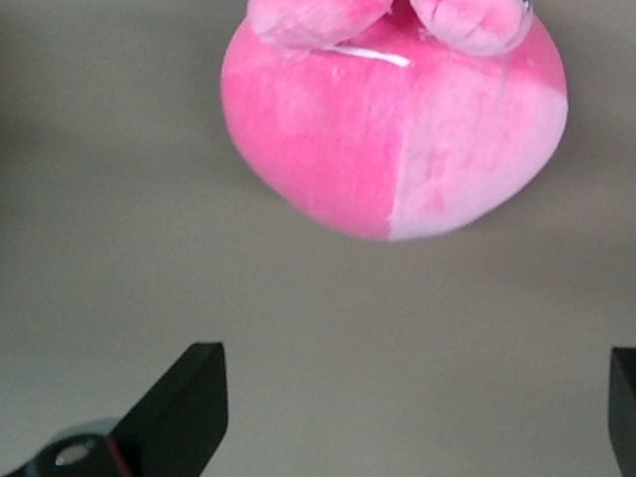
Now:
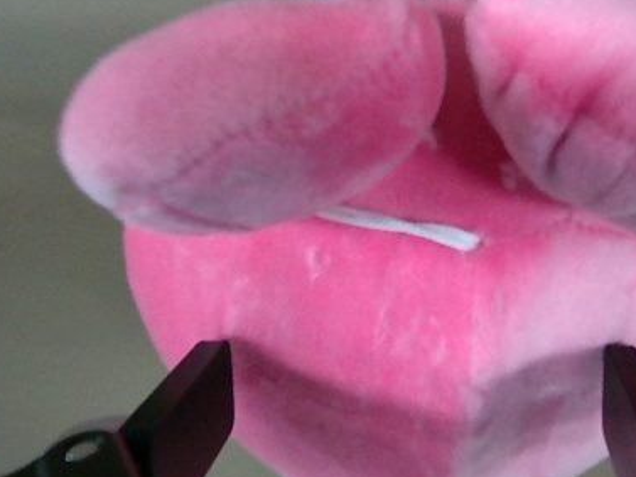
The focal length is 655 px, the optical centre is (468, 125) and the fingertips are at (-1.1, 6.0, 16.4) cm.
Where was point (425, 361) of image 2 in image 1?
[384, 117]
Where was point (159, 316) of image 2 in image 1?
[248, 114]
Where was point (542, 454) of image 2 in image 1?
[440, 183]
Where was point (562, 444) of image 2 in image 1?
[450, 180]
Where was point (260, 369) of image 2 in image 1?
[304, 135]
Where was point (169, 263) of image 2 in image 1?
[258, 86]
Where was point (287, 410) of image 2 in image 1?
[320, 155]
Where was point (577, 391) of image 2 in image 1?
[456, 149]
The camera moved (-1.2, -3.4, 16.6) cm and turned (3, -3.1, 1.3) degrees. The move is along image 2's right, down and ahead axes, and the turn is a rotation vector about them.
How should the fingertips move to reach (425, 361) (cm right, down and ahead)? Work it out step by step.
Match in image 1: (384, 117)
Lens distortion: small
Corrected for the turn = (384, 117) rotated by (-3, 3.1, -1.3) degrees = (420, 153)
Parallax in y = 153 - 361 = -208 px
Pixels from centre = 153 - 125 = 28 px
Depth = (focal length * move down - pixels from centre * move ahead) / parallax = (655 * (-3.4) - 28 * 16.6) / (-208) = (-2227 - 464.8) / (-208) = -2691.8 / (-208) = 12.9 cm
Right of the camera = (x - centre x) * depth / focal length = (425 - 468) * 12.9 / 655 = -0.8 cm
Down from the camera = (y - centre y) * depth / focal length = (361 - 125) * 12.9 / 655 = 4.6 cm
Offset = (right, down, depth) - fingertips = (-0.8, 4.6, 12.9) - (-1.1, 6.0, 16.4) = (0.3, -1.4, -3.5) cm
Between the fingers? maybe
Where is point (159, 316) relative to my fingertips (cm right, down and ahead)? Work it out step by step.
Match in image 1: (248, 114)
Lens distortion: small
Corrected for the turn = (248, 114) rotated by (-3, 3.1, -1.3) degrees = (287, 153)
Parallax in y = 153 - 316 = -163 px
Pixels from centre = 153 - 125 = 28 px
Depth = (focal length * move down - pixels from centre * move ahead) / parallax = (655 * (-3.4) - 28 * 16.6) / (-163) = (-2227 - 464.8) / (-163) = -2691.8 / (-163) = 16.5 cm
Right of the camera = (x - centre x) * depth / focal length = (159 - 468) * 16.5 / 655 = -7.8 cm
Down from the camera = (y - centre y) * depth / focal length = (316 - 125) * 16.5 / 655 = 4.8 cm
Offset = (right, down, depth) - fingertips = (-7.8, 4.8, 16.5) - (-1.1, 6.0, 16.4) = (-6.7, -1.2, 0.1) cm
Between the fingers? no
